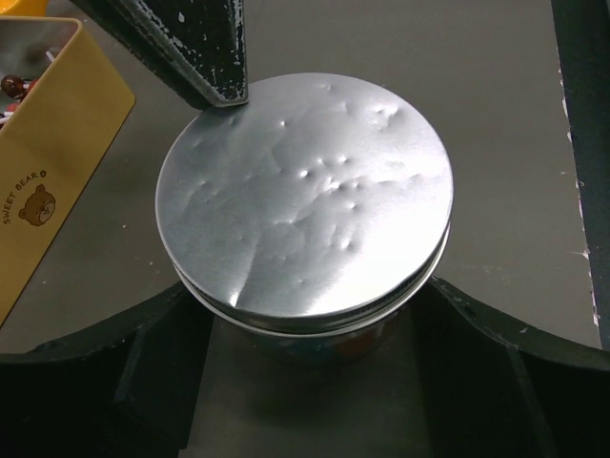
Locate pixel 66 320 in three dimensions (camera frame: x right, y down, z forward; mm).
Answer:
(-113, 42, 171)

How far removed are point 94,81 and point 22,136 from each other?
0.053m

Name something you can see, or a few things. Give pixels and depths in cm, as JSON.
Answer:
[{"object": "silver lid", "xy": [305, 191], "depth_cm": 9.6}, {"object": "yellow tin", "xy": [48, 191], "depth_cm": 18.5}]

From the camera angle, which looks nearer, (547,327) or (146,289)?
(547,327)

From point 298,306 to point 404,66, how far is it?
0.582 ft

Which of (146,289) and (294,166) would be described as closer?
(294,166)

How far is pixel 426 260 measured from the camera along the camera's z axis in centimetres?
8.6

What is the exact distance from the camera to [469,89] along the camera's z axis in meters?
0.195

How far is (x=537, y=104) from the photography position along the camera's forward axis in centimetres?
18.4

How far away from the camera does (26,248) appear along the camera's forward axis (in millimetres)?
180

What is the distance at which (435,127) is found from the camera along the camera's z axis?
0.615 feet

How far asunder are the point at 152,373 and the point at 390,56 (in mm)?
204

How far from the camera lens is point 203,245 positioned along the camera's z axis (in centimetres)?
9.2

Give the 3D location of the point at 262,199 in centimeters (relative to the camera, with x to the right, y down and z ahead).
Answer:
(-1.2, -0.8, 9.6)

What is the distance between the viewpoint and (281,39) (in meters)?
0.238

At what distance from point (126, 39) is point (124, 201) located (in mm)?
118

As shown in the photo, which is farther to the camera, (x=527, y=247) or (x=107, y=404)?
(x=527, y=247)

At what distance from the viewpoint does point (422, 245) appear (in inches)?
3.44
